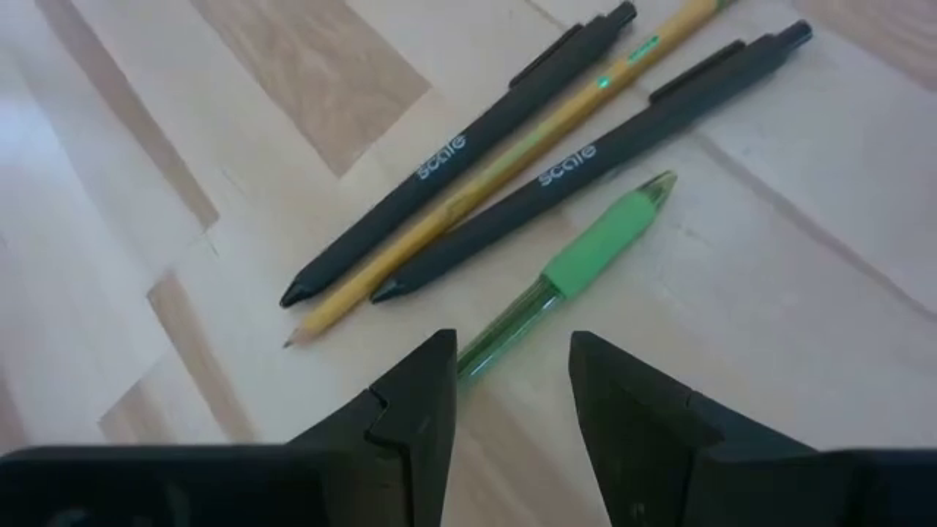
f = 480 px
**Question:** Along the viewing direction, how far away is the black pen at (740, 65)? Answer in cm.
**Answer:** 13.0 centimetres

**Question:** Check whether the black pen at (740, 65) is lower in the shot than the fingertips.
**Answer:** no

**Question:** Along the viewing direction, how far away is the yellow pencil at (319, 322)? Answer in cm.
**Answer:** 15.7 centimetres

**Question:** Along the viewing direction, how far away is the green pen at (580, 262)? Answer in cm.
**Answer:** 13.2 centimetres

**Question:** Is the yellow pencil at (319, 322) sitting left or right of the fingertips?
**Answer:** left

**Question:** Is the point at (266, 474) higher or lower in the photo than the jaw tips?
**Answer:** lower

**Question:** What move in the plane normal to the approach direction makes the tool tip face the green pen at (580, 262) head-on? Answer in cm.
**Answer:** 2.0 centimetres to the right and 1.1 centimetres up

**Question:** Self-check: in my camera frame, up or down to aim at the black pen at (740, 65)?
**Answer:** up

